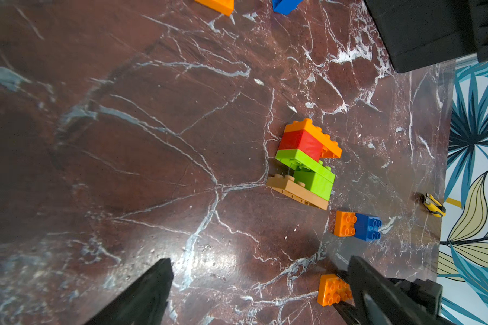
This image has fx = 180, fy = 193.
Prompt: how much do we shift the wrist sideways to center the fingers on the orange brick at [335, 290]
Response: 10.1cm to the right

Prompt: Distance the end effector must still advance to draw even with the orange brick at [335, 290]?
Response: approx. 8.1cm

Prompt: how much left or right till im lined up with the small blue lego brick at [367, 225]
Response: 14.9cm to the right

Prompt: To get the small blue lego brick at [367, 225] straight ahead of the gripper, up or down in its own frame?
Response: down

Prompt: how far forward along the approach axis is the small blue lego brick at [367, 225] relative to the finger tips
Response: approx. 12.4cm

